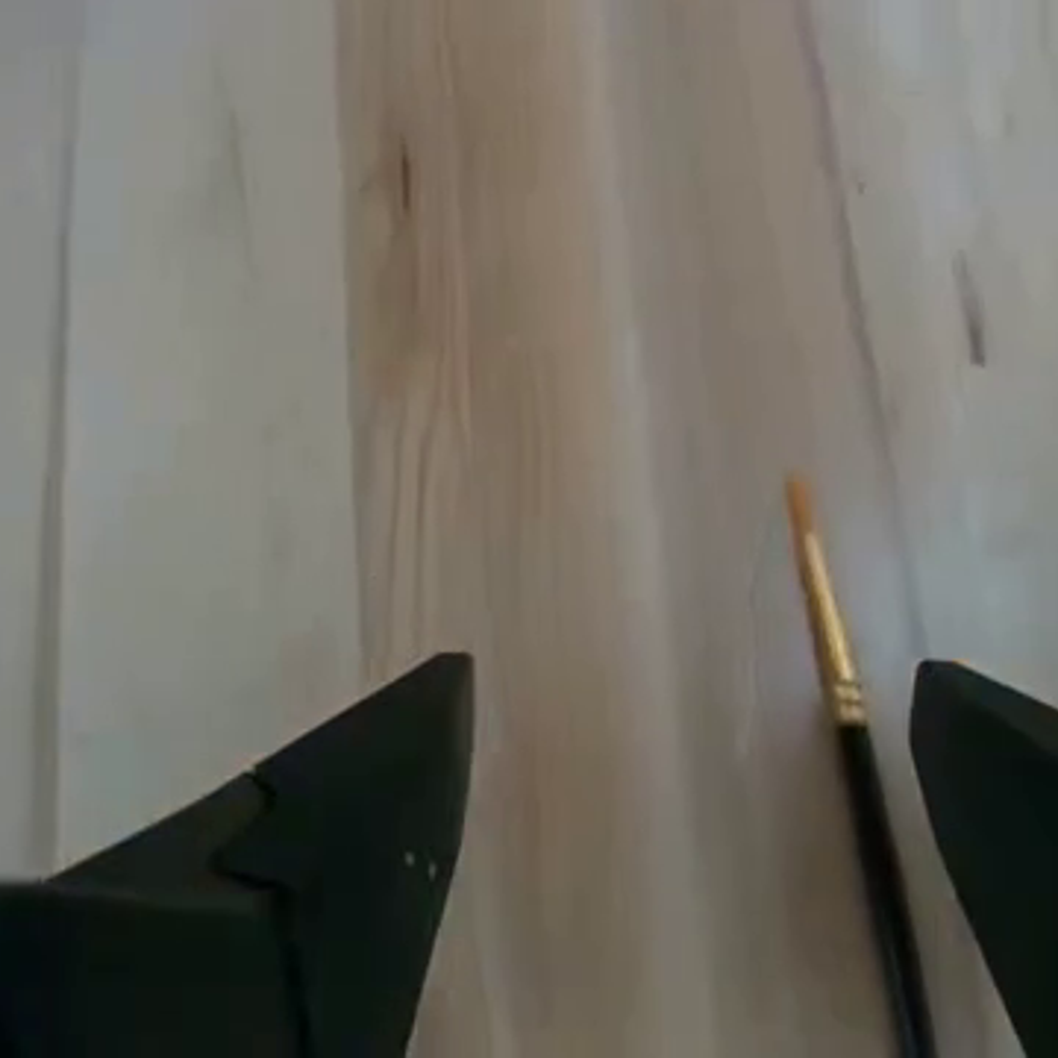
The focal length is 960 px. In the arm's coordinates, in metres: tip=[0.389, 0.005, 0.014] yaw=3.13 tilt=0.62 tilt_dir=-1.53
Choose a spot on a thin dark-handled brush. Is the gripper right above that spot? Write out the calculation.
Thin dark-handled brush: at (844, 721)
Spot straight below the gripper: (687, 713)
Gap right in the image ≈ 0.022 m
Gap up in the image ≈ -0.001 m
Image right, in the arm's axes = (cos(yaw), sin(yaw)) = (cos(3.13), sin(3.13)) = (-1.000, 0.012)
Image up, in the arm's axes = (-sin(yaw), cos(yaw)) = (-0.012, -1.000)
Move = gap right * image right + gap up * image up = 0.022 * (-1.000, 0.012) + (-0.001) * (-0.012, -1.000) = (-0.022, 0.001) m
Goal = tip + move = (0.389, 0.005) + (-0.022, 0.001) = (0.367, 0.006) m
Length of the move = sqrt((-0.022)^2 + 0.001^2) = 0.022 m
Lined up (within 0.02 m)? 0.022 >= 0.02, so no
